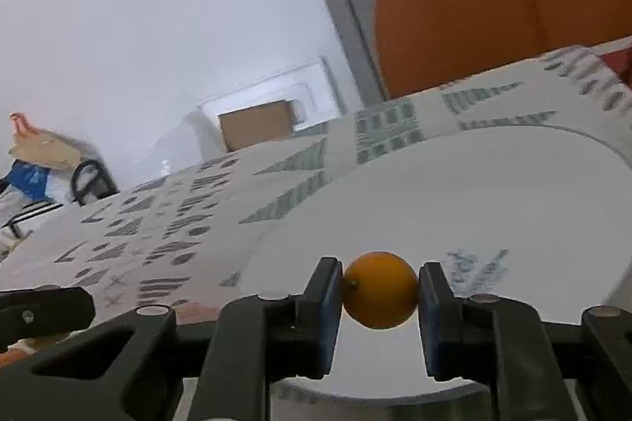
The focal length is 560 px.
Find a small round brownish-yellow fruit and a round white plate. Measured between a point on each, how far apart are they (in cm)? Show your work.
Small round brownish-yellow fruit: at (378, 284), depth ≈ 12.5 cm
Round white plate: at (536, 217), depth ≈ 29.1 cm
Offset in the image plane ≈ 8.4 cm
Depth offset = 29.1 − 12.5 = 16.6 cm
Straight-line distance = √(offset in the image plane² + depth offset²) = √(8.4² + 16.6²) = 18.6 cm
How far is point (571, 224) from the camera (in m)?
0.267
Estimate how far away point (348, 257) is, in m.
0.316
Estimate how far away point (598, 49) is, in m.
0.534
